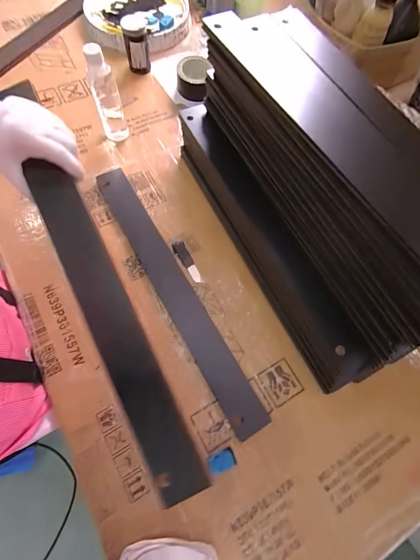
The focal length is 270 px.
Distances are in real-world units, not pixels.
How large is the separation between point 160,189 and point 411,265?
0.503 metres

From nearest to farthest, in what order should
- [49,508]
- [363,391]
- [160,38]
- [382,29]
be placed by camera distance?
1. [363,391]
2. [382,29]
3. [160,38]
4. [49,508]

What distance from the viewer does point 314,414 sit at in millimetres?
470

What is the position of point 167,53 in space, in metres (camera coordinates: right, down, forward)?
(-0.119, -0.639, 0.777)

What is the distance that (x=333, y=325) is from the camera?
458 millimetres

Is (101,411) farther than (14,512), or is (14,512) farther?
(14,512)

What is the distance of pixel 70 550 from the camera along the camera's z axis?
778 millimetres

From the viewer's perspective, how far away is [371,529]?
0.414m

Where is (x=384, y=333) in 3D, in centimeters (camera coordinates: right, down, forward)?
(25.3, 7.7, 39.8)

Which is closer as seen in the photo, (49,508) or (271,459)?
(271,459)

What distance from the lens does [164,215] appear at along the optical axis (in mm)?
608

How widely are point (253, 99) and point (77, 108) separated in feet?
1.614

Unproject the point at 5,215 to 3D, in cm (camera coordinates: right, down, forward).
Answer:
(-42.3, -13.3, 57.0)

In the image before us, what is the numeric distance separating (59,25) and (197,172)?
61.6 cm

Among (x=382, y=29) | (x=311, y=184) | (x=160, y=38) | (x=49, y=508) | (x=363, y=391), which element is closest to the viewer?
(x=311, y=184)

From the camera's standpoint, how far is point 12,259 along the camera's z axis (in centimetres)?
54.2

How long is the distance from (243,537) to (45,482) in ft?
3.478

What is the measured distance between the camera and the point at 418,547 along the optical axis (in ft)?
2.961

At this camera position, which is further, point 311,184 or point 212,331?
point 212,331

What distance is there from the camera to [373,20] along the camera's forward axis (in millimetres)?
580

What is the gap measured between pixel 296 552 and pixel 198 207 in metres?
0.624

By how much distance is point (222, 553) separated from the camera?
0.400m

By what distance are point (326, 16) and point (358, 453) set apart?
93.2 cm
